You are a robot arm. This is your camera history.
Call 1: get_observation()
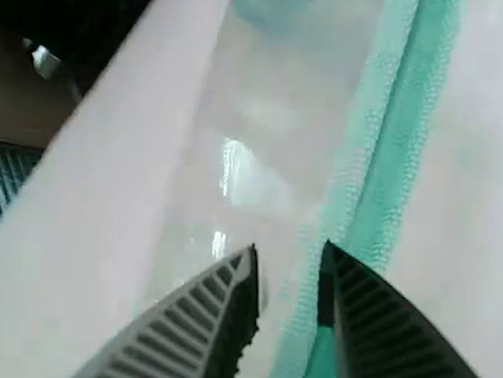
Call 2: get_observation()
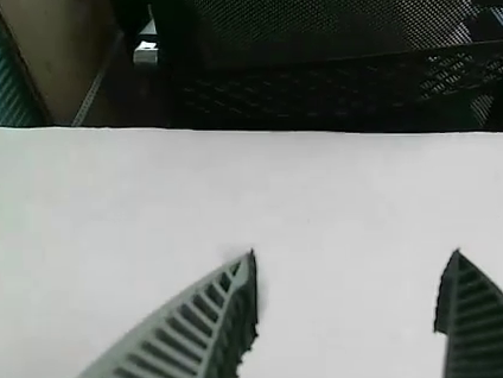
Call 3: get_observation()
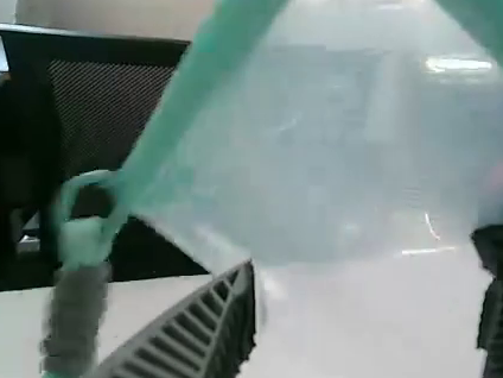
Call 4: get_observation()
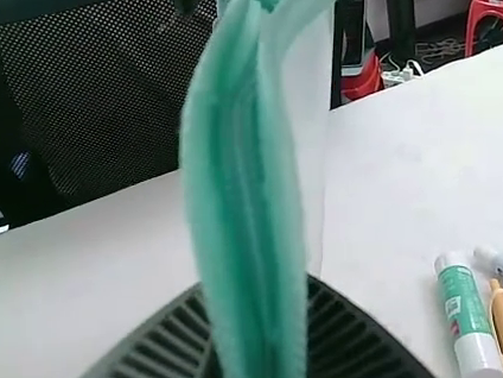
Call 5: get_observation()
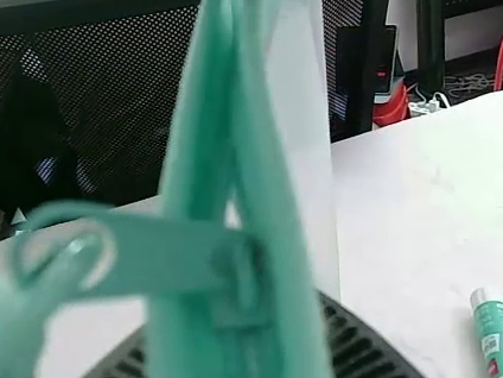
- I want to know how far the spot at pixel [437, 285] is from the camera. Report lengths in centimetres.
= 33.2
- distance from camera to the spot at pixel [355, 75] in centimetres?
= 67.0
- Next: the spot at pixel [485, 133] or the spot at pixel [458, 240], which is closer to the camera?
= spot at pixel [458, 240]
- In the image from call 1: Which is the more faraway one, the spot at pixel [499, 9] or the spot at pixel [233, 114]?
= spot at pixel [233, 114]
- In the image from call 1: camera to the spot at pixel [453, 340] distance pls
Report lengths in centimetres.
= 18.5
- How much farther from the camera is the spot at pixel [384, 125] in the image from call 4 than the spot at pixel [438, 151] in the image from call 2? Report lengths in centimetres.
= 8.2
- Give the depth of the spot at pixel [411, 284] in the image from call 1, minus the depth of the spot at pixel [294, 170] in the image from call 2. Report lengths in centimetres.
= -17.6
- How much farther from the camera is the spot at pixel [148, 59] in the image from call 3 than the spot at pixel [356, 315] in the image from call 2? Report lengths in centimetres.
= 38.2
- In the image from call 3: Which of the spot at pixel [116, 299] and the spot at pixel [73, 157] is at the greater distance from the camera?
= spot at pixel [73, 157]
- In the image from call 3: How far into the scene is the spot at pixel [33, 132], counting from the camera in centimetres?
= 69.7
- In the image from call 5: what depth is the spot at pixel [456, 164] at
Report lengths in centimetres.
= 44.6
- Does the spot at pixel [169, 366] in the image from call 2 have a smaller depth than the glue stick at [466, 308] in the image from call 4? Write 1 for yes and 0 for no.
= 1
